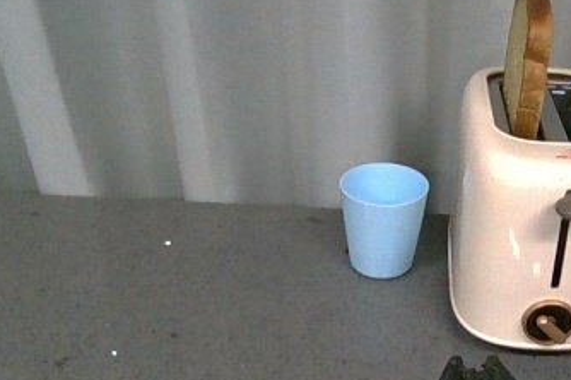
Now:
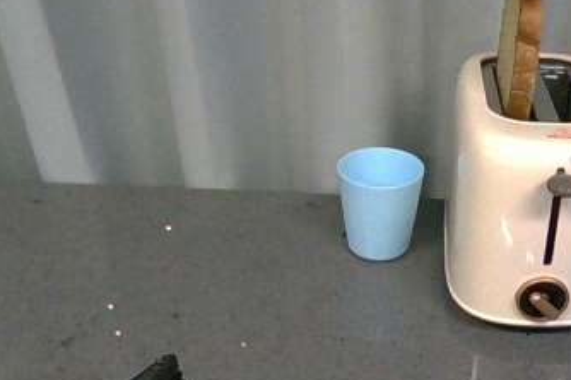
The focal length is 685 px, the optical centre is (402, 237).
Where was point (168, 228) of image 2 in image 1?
[167, 243]
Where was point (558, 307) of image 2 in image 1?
[565, 330]
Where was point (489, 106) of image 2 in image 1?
[496, 124]
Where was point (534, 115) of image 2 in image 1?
[541, 133]
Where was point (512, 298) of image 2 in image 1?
[518, 321]
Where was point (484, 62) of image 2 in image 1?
[491, 77]
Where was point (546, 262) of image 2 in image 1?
[553, 285]
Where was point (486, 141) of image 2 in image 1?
[493, 160]
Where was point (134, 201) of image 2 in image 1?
[132, 214]
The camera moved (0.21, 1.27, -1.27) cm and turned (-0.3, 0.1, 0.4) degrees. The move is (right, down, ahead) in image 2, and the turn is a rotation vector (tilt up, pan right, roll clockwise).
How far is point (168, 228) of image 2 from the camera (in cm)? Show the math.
Same point in image 1: (167, 243)
Lens distortion: small
Without the rotation = (167, 243) rotated by (0.3, -0.1, -0.4) degrees = (166, 241)
Shift in y = 241 − 228 = 13 px
Pixels from centre = 241 − 237 = 4 px
Depth = (focal length × move down − pixels from centre × move ahead) / shift = (685 × 1.27 − 4 × (-1.27)) / 13 = (869.95 − (-5.08)) / 13 = 875.03 / 13 = 67.3 cm
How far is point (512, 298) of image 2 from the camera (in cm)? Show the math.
Same point in image 1: (518, 321)
Lens distortion: small
Without the rotation = (518, 321) rotated by (0.3, -0.1, -0.4) degrees = (517, 317)
Shift in y = 317 − 298 = 19 px
Pixels from centre = 317 − 237 = 80 px
Depth = (focal length × move down − pixels from centre × move ahead) / shift = (685 × 1.27 − 80 × (-1.27)) / 19 = (869.95 − (-101.6)) / 19 = 971.55 / 19 = 51.1 cm
